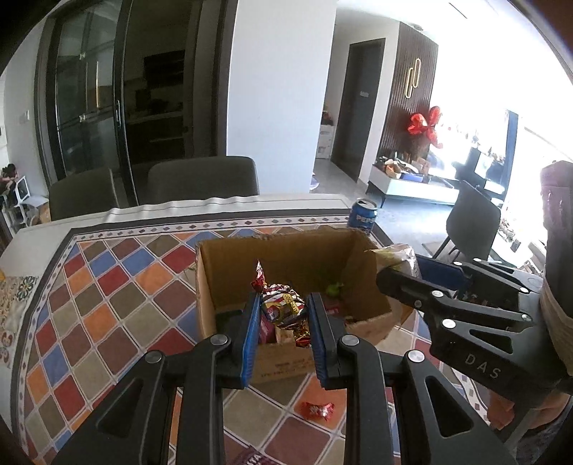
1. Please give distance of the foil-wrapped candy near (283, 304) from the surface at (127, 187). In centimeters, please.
approx. 168.1 cm
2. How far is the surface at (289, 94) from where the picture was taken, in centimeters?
approx. 111.0 cm
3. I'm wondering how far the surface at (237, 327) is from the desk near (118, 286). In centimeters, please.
approx. 41.7 cm
